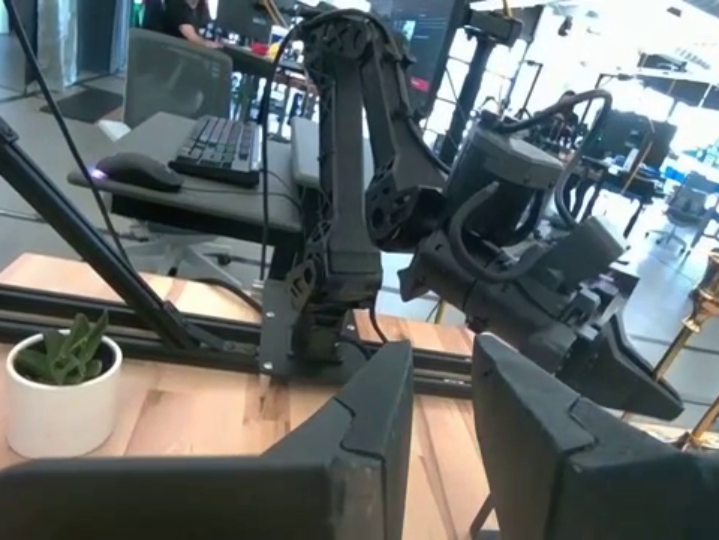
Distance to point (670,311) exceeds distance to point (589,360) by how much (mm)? 3622
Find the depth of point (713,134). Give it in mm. 4331
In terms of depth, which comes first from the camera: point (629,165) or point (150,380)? point (150,380)
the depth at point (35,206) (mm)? 444
